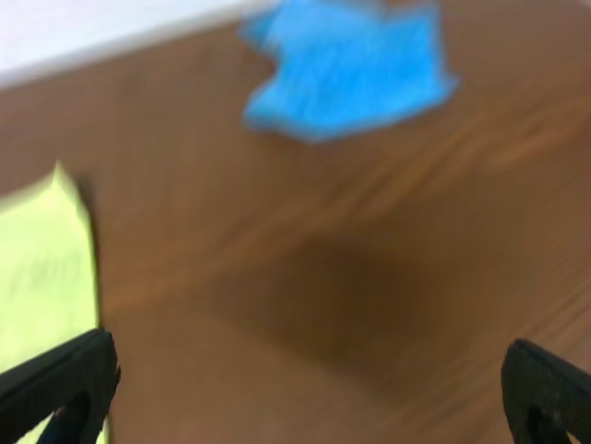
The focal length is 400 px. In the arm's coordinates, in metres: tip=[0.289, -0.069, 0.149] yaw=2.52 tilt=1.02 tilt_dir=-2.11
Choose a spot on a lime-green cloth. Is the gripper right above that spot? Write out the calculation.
Lime-green cloth: pixel (6, 263)
Going straight down, the gripper lands at: (341, 436)
Gap right in the image ≈ -0.250 m
Gap up in the image ≈ 0.114 m
Image right, in the arm's axes = (cos(yaw), sin(yaw)) = (cos(2.52), sin(2.52)) = (-0.813, 0.582)
Image up, in the arm's axes = (-sin(yaw), cos(yaw)) = (-0.582, -0.813)
Move = gap right × image right + gap up × image up = -0.250 × (-0.813, 0.582) + 0.114 × (-0.582, -0.813) = (0.137, -0.238) m
Goal = tip + move = (0.289, -0.069) + (0.137, -0.238) = (0.426, -0.307) m
Distance to move = √(0.137² + (-0.238)²) = 0.275 m
Lined up (within 0.02 m)? 0.275 ≥ 0.02, so no
